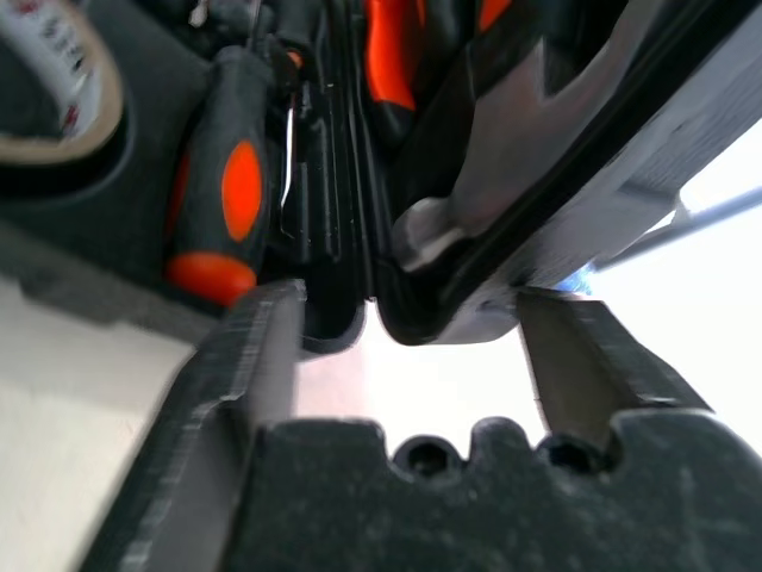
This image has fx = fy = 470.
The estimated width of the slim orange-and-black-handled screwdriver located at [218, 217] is 26mm.
